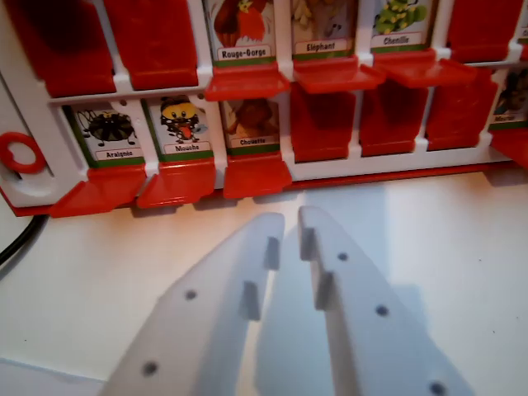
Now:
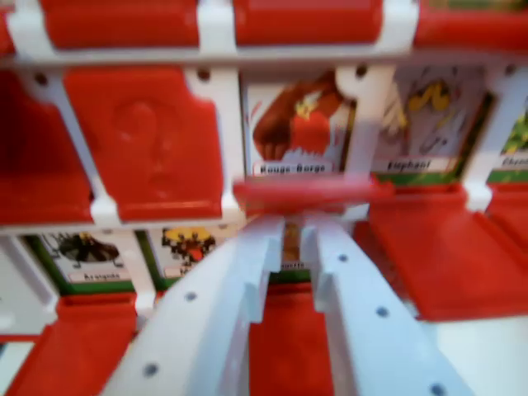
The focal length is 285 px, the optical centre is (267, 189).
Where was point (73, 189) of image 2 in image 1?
[102, 63]
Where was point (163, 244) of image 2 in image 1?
[162, 123]
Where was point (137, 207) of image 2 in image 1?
[143, 74]
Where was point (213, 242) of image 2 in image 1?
[197, 121]
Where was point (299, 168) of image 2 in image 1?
[248, 53]
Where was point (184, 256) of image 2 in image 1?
[177, 134]
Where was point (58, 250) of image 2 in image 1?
[88, 130]
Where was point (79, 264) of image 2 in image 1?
[103, 142]
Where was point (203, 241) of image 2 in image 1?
[189, 119]
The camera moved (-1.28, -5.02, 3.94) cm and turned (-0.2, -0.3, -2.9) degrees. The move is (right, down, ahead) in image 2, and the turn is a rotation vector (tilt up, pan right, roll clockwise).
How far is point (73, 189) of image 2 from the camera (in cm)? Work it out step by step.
Match in image 1: (102, 63)
Lens distortion: small
With the camera's turn undone = (102, 63) rotated by (0.2, 0.3, 2.9) degrees = (110, 54)
Disparity in y = 54 - 189 = -135 px
Pixels from centre = 54 - 189 = -135 px
Depth = (focal length * move down - pixels from centre * move ahead) / disparity = (285 * (-5.02) - (-135) * 3.94) / (-135) = (-1430.7 - (-531.9)) / (-135) = -898.8 / (-135) = 6.7 cm
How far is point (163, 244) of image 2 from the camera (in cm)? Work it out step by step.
Match in image 1: (162, 123)
Lens distortion: small
With the camera's turn undone = (162, 123) rotated by (0.2, 0.3, 2.9) degrees = (167, 117)
Disparity in y = 117 - 244 = -127 px
Pixels from centre = 117 - 189 = -72 px
Depth = (focal length * move down - pixels from centre * move ahead) / disparity = (285 * (-5.02) - (-72) * 3.94) / (-127) = (-1430.7 - (-283.68)) / (-127) = -1147.02 / (-127) = 9.0 cm
